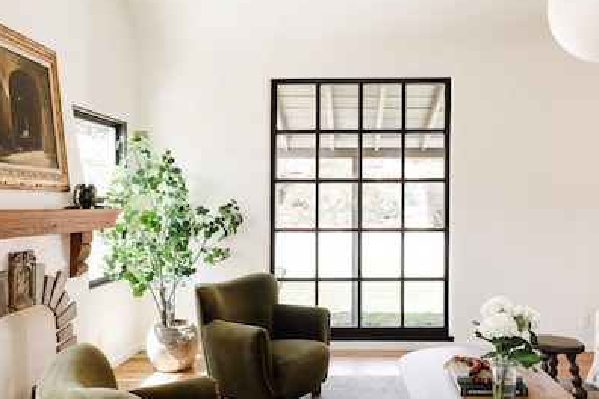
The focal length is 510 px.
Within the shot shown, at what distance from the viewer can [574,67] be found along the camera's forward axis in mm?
4368

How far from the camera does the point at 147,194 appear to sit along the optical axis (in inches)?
175

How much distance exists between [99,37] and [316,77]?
1809 millimetres

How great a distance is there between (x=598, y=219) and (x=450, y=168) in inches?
55.8

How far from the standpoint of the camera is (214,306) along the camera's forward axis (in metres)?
3.50

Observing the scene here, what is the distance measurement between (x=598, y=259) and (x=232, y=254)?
3327mm

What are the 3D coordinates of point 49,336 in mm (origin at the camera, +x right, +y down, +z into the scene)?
(-1514, 836, 3355)

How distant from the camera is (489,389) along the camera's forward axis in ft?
8.23

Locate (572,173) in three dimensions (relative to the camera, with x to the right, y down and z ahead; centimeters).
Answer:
(248, -24, 440)

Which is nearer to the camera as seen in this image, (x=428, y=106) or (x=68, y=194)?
(x=68, y=194)

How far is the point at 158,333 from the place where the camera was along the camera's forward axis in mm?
4240

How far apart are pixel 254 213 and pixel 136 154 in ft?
3.75

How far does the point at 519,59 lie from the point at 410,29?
103 centimetres

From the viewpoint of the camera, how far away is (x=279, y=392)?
3216mm

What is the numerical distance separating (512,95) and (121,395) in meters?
4.07

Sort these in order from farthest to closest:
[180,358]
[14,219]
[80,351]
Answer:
[180,358] → [14,219] → [80,351]

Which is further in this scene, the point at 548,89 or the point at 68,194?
the point at 548,89

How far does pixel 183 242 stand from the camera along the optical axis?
14.0 feet

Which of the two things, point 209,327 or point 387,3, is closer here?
point 209,327

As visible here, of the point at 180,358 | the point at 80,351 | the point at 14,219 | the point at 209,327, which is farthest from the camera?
the point at 180,358

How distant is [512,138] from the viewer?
14.6ft

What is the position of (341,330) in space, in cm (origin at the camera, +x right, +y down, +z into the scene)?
(40, 122, 480)

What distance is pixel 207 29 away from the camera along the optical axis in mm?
4696
